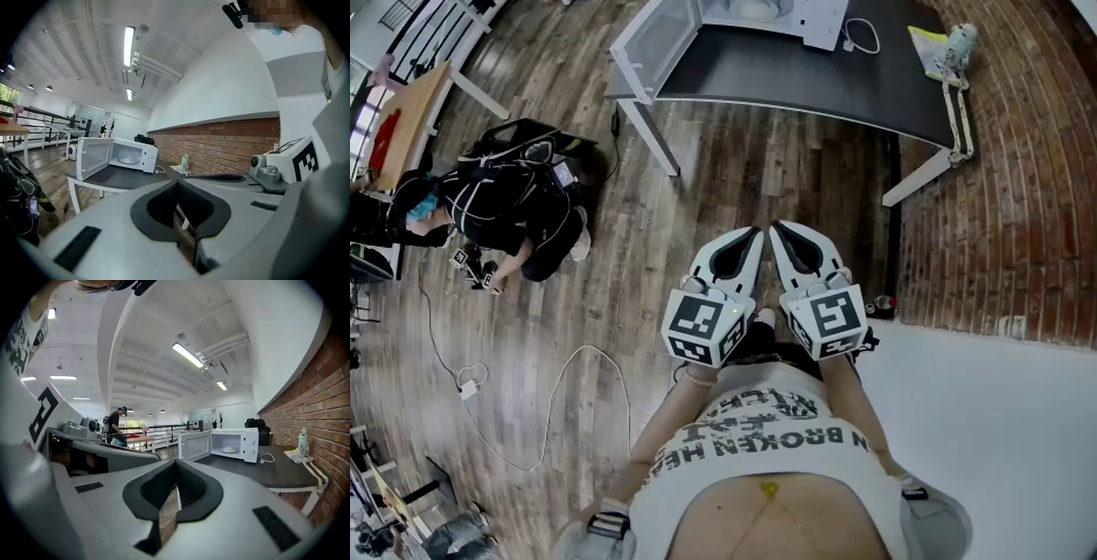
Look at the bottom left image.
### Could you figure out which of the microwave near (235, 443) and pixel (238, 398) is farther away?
pixel (238, 398)

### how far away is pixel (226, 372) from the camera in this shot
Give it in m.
about 2.53 metres

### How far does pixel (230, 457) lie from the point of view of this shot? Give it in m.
about 0.63 metres

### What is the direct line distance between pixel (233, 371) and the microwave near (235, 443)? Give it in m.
about 3.37 metres

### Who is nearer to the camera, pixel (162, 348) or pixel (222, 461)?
pixel (222, 461)

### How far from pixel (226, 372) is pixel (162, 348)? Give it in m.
about 2.38 metres

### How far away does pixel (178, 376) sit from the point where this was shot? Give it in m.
about 3.60 metres

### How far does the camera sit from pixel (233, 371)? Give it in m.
about 2.70 metres

